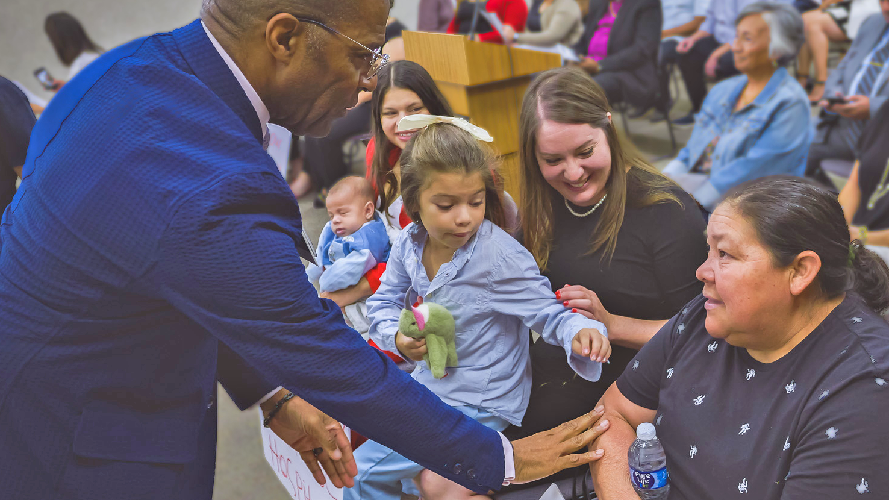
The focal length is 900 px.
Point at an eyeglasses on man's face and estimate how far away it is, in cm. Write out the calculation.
Position in the image: (373, 52)
Opposite edges: (296, 15), (383, 64)
Apparent span = sqrt((383 - 296)^2 + (64 - 15)^2) = 100 px
True span ≈ 13.1 cm
Depth = focal length * true span / apparent span = 900 * 13.1 / 100 = 117.9 cm
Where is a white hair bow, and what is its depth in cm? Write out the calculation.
Position in the image: (441, 119)
Opposite edges: (400, 120), (488, 132)
Apparent span = sqrt((488 - 400)^2 + (132 - 120)^2) = 89 px
True span ≈ 14.9 cm
Depth = focal length * true span / apparent span = 900 * 14.9 / 89 = 150.7 cm
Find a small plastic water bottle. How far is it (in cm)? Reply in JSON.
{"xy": [650, 476], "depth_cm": 135.3}
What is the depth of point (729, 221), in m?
1.287
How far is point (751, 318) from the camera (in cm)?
125.4
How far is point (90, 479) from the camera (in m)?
1.144
